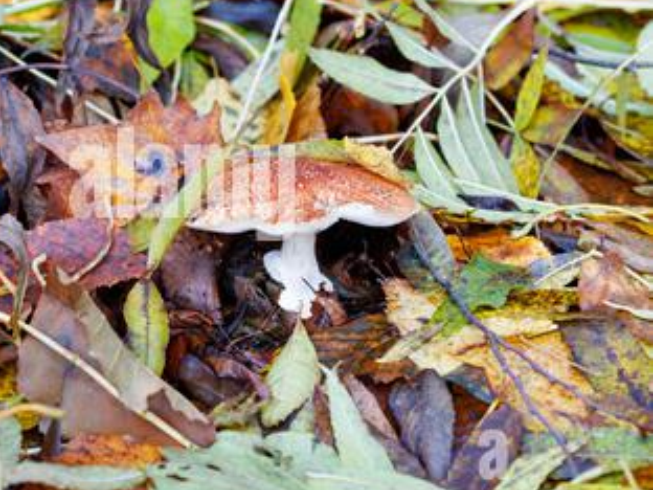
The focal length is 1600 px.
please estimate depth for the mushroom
Approx. 0.545 metres.

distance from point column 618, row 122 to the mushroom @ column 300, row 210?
Approx. 0.208 metres.

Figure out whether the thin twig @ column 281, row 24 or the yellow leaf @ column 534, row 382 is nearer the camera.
The yellow leaf.

